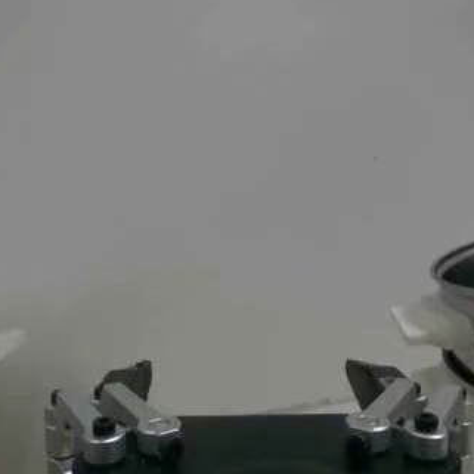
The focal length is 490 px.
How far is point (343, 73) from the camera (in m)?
0.651
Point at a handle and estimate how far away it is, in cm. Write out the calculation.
Location: (431, 324)
Endpoints: (396, 322), (471, 322)
Size in the image = 471 - 396 = 75 px
Physical size ≈ 5.4 cm
Depth = focal length × physical size / size in the image = 490 × 5.4 / 75 = 35.3 cm
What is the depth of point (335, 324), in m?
0.689
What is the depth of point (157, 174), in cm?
69.2
